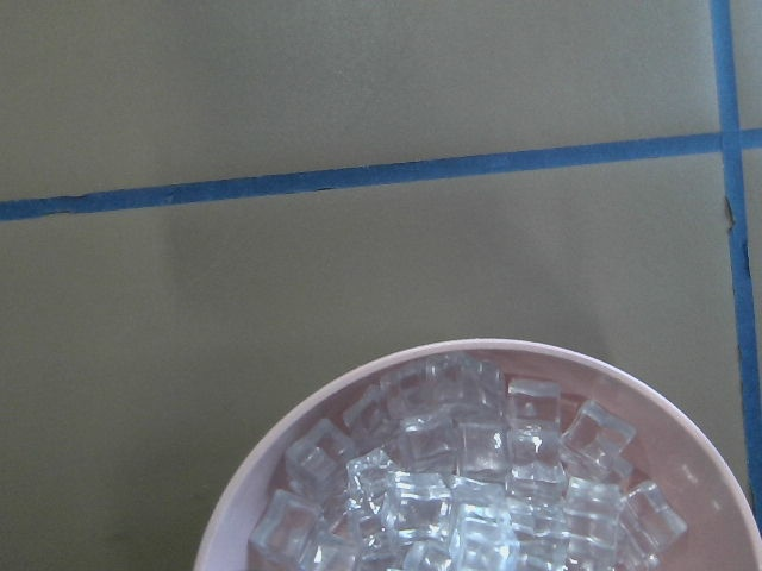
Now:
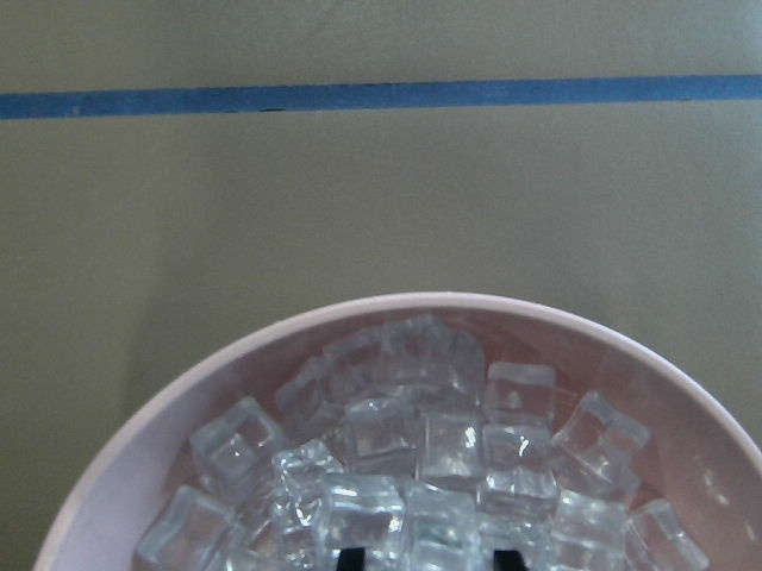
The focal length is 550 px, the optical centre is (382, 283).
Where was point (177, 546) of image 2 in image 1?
[279, 535]
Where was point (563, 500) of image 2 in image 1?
[572, 484]
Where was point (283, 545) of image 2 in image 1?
[359, 531]
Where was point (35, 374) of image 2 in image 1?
[147, 409]
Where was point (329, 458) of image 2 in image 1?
[389, 462]
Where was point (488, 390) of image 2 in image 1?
[509, 403]
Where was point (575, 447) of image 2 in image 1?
[578, 444]
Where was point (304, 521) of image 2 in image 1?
[375, 511]
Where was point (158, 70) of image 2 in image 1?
[232, 164]
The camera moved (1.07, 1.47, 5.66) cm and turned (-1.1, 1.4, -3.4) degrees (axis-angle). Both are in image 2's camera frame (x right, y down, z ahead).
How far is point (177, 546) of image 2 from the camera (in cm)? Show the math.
Match in image 1: (279, 535)
Lens distortion: small
Corrected for the turn = (279, 535) rotated by (1.1, -1.4, 3.4) degrees = (252, 517)
Disparity in x = 252 - 177 = 75 px
Pixels from centre = 252 - 382 = -130 px
Depth = (focal length * move right - pixels from centre * move ahead) / disparity = (550 * 1.07 - (-130) * 5.66) / 75 = (588.5 - (-735.8)) / 75 = 1324.3 / 75 = 17.7 cm
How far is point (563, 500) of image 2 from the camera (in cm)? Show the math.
Match in image 1: (572, 484)
Lens distortion: small
Corrected for the turn = (572, 484) rotated by (1.1, -1.4, 3.4) degrees = (544, 481)
Disparity in x = 544 - 563 = -19 px
Pixels from centre = 544 - 382 = 162 px
Depth = (focal length * move right - pixels from centre * move ahead) / disparity = (550 * 1.07 - 162 * 5.66) / (-19) = (588.5 - 916.92) / (-19) = -328.42 / (-19) = 17.3 cm
